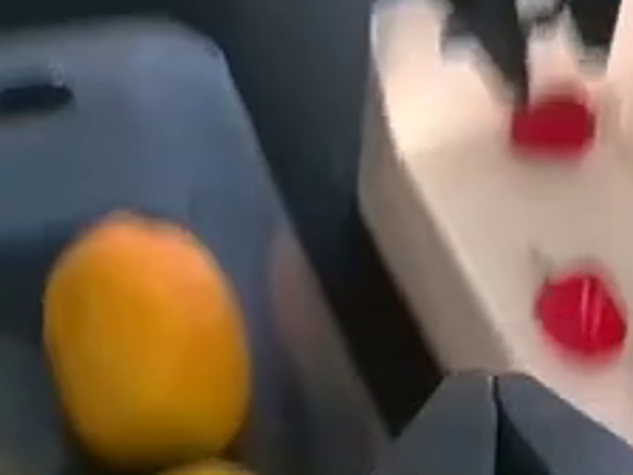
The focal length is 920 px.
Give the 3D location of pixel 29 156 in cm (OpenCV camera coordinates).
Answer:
(-9.1, -2.6, 30.9)

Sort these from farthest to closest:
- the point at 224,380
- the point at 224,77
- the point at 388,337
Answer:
the point at 388,337, the point at 224,77, the point at 224,380

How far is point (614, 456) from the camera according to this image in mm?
77

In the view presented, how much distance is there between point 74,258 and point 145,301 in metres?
0.031

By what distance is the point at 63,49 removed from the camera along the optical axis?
28.9 cm

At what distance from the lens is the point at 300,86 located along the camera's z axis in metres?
0.403

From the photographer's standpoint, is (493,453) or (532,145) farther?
(532,145)

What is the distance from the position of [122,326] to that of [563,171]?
0.697 feet

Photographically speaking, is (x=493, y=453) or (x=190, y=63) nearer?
(x=493, y=453)

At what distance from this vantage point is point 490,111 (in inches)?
14.97

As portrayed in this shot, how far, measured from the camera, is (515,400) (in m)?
0.092

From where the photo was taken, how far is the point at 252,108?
15.38 inches

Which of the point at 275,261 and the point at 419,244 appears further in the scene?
the point at 419,244

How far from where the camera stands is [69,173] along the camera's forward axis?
0.317 meters

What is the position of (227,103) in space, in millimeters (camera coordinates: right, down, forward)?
(-26, -41, 290)

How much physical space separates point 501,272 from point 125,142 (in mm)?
147

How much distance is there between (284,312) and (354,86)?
6.03 inches

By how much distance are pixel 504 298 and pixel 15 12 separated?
0.780 feet

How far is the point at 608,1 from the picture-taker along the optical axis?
0.978 feet

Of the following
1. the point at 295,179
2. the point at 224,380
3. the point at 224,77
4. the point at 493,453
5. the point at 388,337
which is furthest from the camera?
the point at 295,179

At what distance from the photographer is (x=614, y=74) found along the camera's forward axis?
1.245 feet

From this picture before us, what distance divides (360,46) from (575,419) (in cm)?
35.3

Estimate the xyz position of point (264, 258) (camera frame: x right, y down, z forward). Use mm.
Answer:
(-15, 7, 285)
